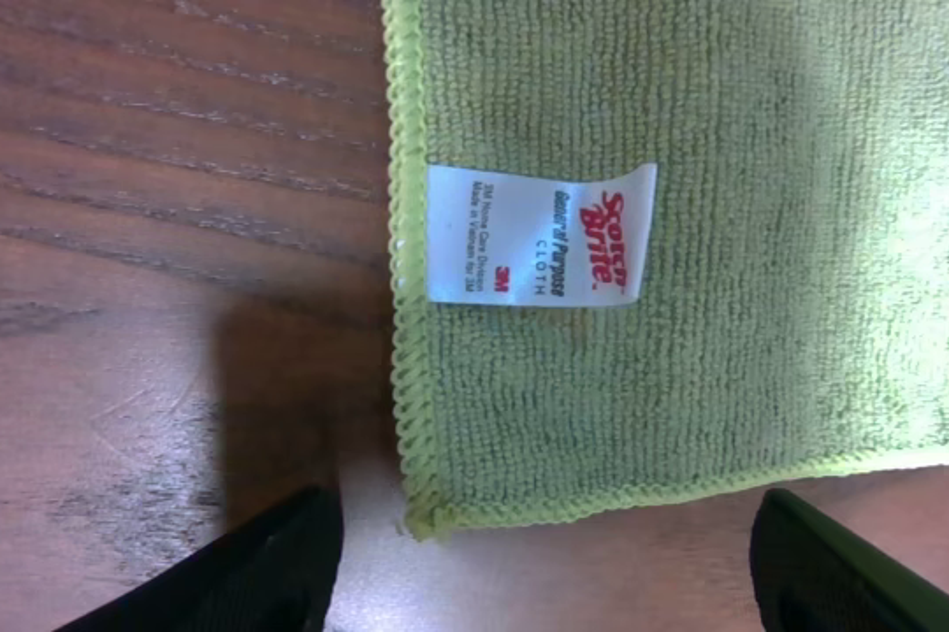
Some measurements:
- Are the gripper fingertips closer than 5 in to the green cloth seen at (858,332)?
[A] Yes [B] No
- A
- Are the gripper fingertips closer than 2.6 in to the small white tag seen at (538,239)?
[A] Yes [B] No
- A
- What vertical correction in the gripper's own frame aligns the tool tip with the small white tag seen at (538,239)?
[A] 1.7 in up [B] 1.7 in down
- A
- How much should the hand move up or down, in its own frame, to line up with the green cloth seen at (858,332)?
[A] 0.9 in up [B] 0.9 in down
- A
